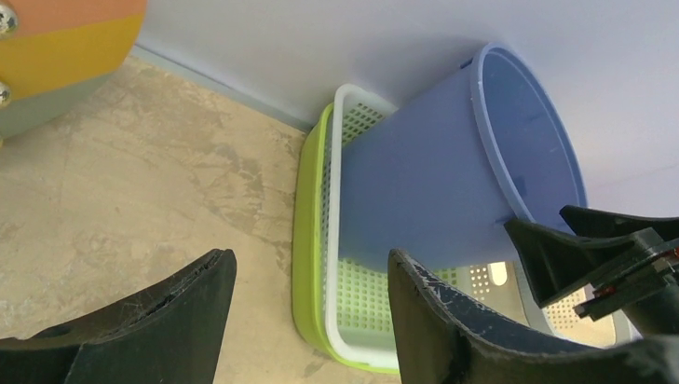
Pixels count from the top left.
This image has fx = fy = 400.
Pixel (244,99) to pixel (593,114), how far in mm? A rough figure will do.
524

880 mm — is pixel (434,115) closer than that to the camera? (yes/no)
Yes.

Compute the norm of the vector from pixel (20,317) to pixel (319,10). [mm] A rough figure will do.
404

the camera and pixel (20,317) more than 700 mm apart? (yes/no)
No.

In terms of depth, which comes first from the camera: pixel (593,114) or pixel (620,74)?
pixel (620,74)

